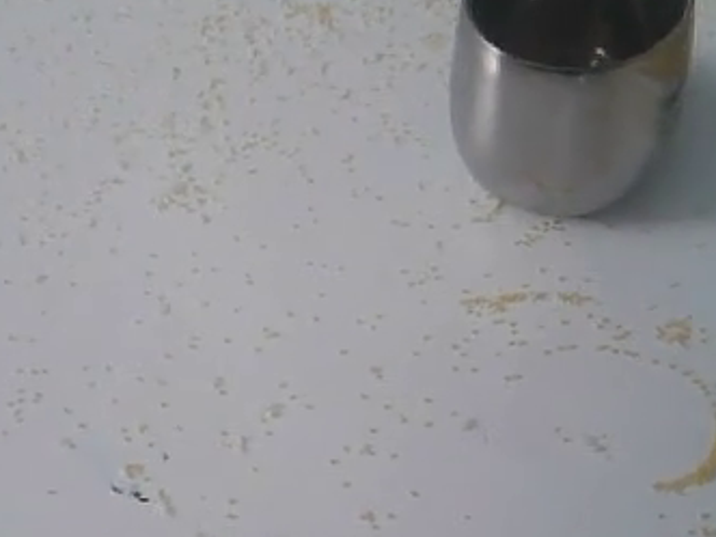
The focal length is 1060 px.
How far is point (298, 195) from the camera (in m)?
0.393
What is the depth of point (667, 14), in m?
0.313
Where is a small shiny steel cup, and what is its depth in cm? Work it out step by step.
Pixel: (576, 7)
Endpoints: (456, 52), (685, 81)
Span in pixels = √((685 − 456)² + (81 − 52)²) = 231 px
Real span ≈ 6.7 cm
Distance = focal length × real span / span in pixels = 1060 × 6.7 / 231 = 30.7 cm
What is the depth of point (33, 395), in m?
0.367
